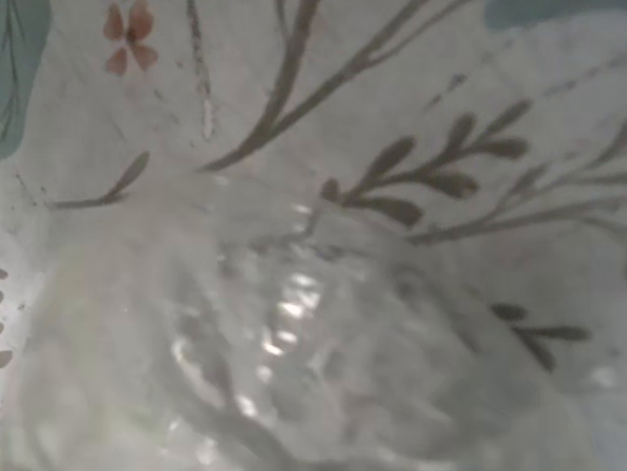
Query: Where along the depth axis is the point at <22, 182>, counting from the camera? Tell me briefly.
Result: The z-distance from the camera to the point at <22, 182> is 10.1 cm.
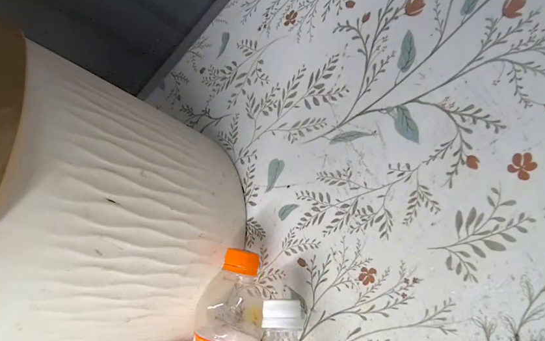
Query: Where along the depth axis is the point at <242, 336>, counting from the camera? Tell me briefly.
Result: The z-distance from the camera to the point at <242, 336> is 35.0 cm.
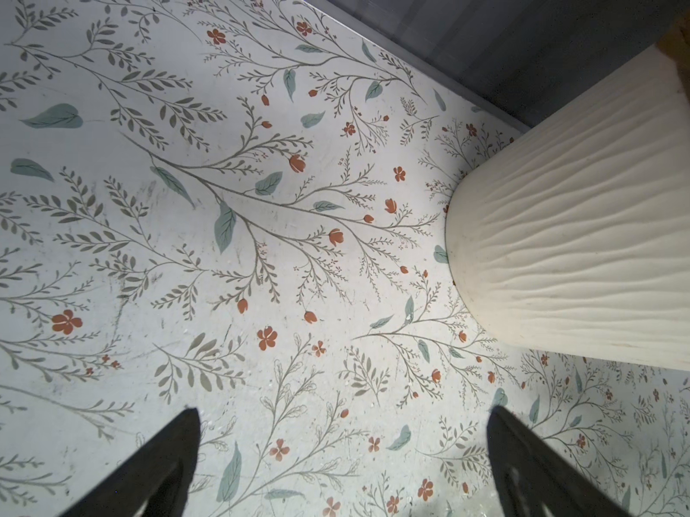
Query: Where along the depth axis is the point at <503, 236>, counting from the camera? Tell me briefly.
Result: The z-distance from the camera to the point at <503, 236> is 26.1 cm.
